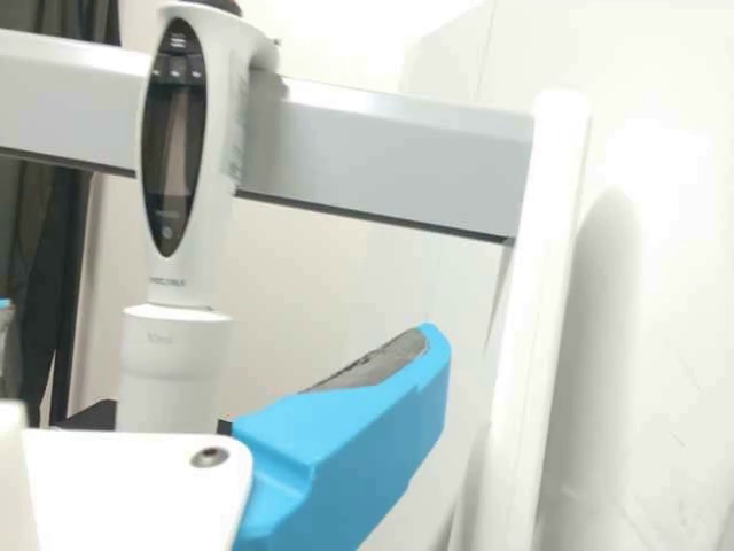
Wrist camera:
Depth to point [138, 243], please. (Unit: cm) It's 103.9 cm away.
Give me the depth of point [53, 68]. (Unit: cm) 21.1 cm, roughly.
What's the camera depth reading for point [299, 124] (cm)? Maybe 20.1 cm.
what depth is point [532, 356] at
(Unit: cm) Roughly 18.2 cm.
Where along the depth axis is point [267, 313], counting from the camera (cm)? It's roughly 98.7 cm from the lens.
